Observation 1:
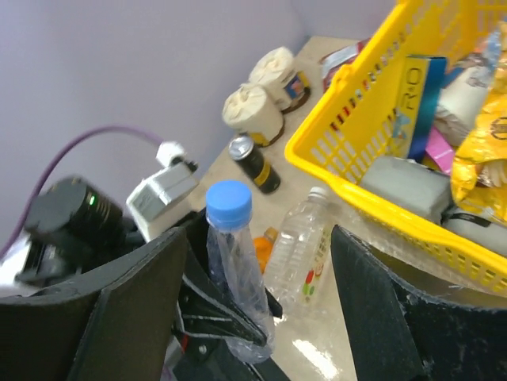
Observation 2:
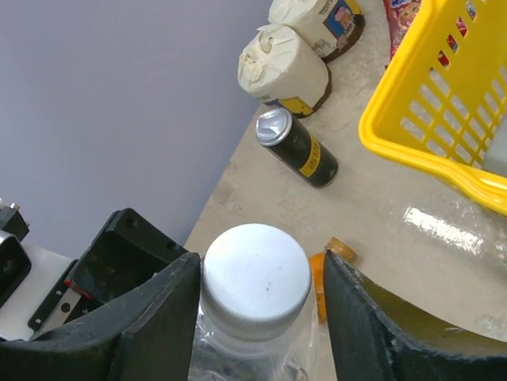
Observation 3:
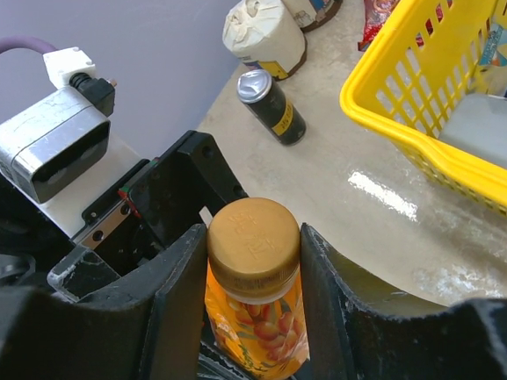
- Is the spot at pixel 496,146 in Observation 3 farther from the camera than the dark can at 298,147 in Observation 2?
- No
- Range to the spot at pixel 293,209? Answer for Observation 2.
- 63.7 cm
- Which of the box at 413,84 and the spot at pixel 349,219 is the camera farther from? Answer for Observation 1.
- The spot at pixel 349,219
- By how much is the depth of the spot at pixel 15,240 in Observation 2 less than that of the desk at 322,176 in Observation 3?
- 33.0 cm
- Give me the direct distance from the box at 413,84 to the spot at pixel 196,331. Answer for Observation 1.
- 46.1 cm
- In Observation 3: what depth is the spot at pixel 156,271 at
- 9.2 cm
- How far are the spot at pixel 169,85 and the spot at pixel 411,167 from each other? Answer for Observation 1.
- 55.5 cm
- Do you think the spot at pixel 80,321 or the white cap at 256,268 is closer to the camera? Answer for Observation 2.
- The spot at pixel 80,321
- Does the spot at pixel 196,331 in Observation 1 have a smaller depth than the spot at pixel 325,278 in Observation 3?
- No
